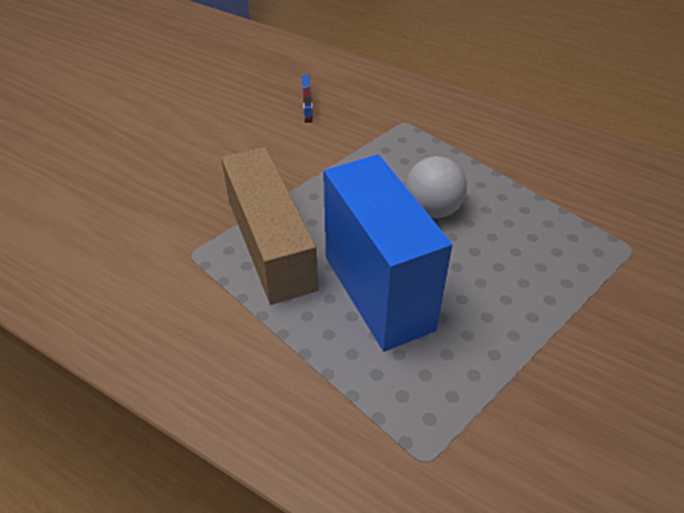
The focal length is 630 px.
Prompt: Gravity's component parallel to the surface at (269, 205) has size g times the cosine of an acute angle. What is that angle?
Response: 90°

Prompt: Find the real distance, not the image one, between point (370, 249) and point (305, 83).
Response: 0.396 metres

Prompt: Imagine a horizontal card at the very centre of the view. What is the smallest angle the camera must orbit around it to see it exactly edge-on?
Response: 47°

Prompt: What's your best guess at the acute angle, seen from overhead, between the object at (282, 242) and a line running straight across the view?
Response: 69°

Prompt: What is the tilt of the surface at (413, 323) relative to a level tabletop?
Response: 90°

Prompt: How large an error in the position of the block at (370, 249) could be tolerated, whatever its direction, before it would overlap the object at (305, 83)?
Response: 0.227 metres

